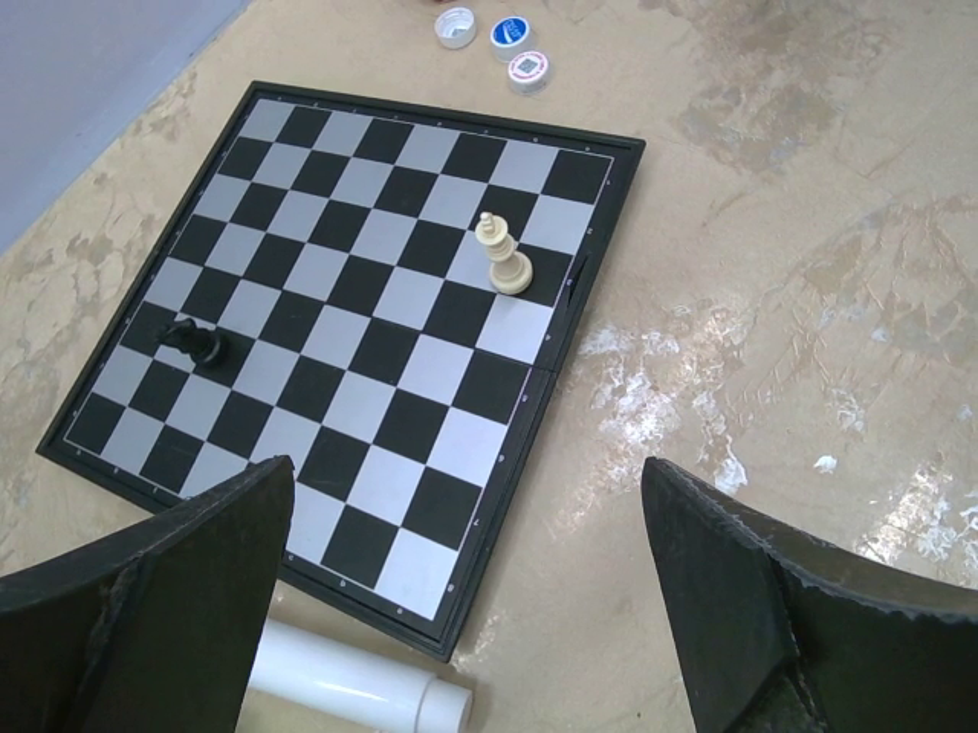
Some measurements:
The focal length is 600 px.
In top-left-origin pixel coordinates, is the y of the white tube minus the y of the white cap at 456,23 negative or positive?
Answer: Positive.
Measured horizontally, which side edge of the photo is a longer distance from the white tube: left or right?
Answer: Right.
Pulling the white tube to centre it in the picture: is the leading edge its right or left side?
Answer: Right.
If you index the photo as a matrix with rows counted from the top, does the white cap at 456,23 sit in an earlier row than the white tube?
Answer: Yes.
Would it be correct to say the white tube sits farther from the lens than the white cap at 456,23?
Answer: No.
